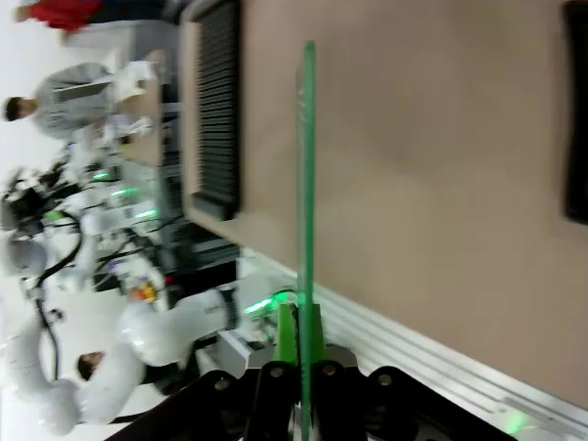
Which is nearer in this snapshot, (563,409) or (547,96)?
(547,96)

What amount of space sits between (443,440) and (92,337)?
4570mm

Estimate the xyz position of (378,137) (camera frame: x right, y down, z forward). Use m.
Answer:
(0.105, -0.104, 0.425)

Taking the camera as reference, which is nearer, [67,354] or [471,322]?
[471,322]

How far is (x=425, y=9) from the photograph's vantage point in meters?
0.328

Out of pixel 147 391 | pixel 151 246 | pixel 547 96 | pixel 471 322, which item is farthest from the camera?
pixel 147 391

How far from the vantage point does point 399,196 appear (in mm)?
414

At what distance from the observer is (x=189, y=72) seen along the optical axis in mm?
839

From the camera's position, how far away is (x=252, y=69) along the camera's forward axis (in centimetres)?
61.8

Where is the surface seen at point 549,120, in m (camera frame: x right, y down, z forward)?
(0.234, -0.092, 0.254)

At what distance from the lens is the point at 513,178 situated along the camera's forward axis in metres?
0.297

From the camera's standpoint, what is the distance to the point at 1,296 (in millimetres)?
3339

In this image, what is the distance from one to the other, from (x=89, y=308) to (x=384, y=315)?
4.517 m

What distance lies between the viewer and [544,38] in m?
0.235

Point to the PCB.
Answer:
(305, 172)

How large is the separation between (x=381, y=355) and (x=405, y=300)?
0.317 meters

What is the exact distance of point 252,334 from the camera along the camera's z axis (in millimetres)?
939

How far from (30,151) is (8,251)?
358.2 cm
